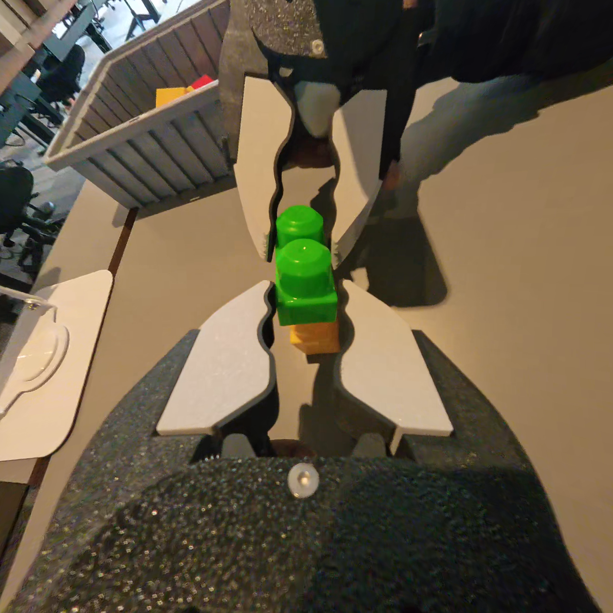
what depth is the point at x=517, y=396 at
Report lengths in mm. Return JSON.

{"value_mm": 169}

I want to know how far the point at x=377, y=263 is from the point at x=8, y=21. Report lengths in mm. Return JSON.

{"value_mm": 2828}

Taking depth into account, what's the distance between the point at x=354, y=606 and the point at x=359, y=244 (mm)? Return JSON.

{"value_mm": 244}

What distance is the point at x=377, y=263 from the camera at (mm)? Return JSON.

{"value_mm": 238}

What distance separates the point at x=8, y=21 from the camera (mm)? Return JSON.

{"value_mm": 1550}

